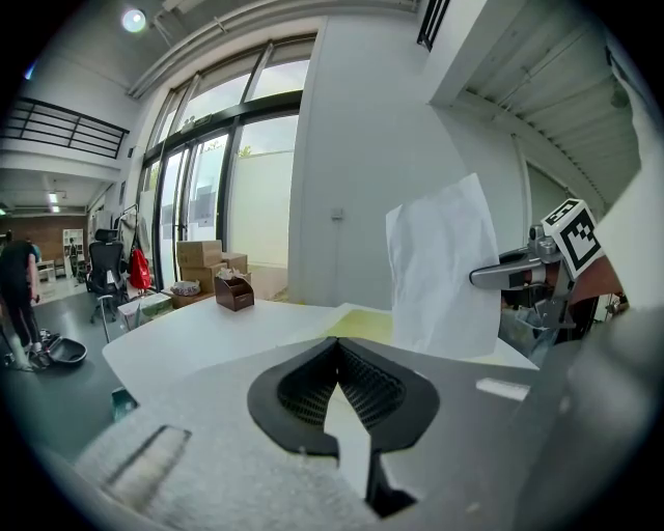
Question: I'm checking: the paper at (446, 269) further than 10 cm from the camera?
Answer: yes

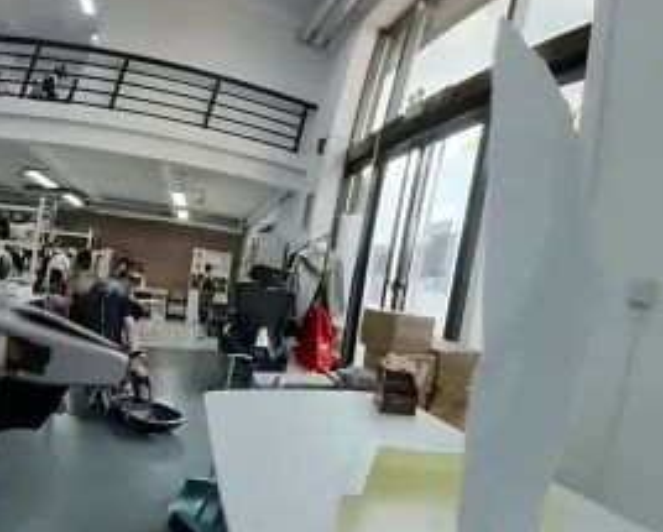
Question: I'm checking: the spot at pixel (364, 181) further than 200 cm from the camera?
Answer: yes

